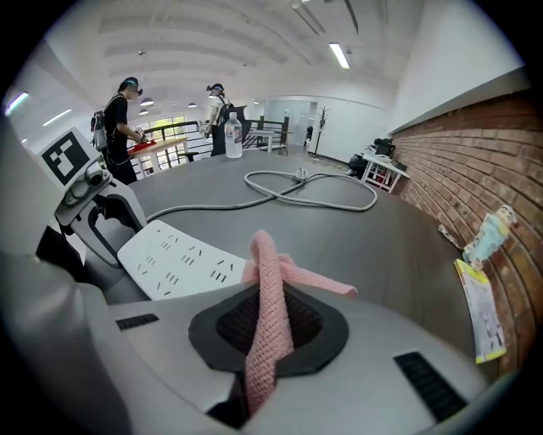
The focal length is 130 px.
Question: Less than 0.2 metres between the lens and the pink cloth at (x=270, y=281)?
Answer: yes

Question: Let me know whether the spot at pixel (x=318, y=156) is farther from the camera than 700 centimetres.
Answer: no

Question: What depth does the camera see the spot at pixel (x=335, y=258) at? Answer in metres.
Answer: 0.174 metres

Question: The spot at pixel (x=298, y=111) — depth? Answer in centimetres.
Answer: 422.6 centimetres

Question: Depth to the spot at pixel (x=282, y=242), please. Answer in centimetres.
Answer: 19.3 centimetres

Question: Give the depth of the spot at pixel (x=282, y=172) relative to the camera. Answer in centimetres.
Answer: 41.9 centimetres

